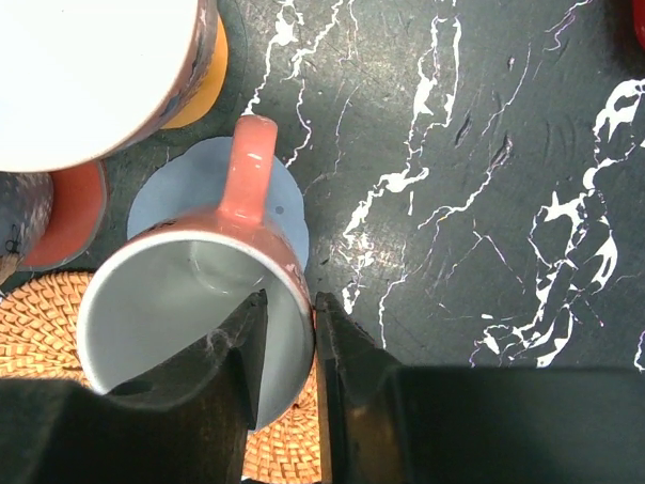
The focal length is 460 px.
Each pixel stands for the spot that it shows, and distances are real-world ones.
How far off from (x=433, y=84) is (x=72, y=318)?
0.20m

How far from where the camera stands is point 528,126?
0.21m

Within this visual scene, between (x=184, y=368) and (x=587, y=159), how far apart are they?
21.1 centimetres

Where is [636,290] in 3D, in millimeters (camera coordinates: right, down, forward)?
(163, 25, 241)

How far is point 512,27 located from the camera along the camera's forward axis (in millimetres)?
199

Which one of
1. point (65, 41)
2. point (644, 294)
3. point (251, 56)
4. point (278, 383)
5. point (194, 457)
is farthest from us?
point (644, 294)

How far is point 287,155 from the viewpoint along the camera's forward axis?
0.21 m

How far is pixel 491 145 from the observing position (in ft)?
0.70

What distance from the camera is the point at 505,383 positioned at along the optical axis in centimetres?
3.4

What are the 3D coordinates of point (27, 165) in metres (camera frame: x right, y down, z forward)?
(-0.064, -0.017, 0.098)

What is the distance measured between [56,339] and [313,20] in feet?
0.62

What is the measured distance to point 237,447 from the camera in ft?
0.34

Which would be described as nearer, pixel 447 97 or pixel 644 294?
pixel 447 97

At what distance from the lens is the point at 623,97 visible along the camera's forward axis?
0.694 feet

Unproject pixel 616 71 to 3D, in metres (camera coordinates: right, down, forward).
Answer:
(0.131, -0.076, 0.208)

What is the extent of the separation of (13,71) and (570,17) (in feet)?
0.69

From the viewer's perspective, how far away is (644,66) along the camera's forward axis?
0.682 feet

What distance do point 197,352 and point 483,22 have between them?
0.18 meters

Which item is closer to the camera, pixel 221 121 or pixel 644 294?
pixel 221 121

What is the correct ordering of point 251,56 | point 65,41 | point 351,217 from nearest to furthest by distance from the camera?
point 65,41
point 251,56
point 351,217

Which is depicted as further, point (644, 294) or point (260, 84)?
point (644, 294)

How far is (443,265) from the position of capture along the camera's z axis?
0.752 ft
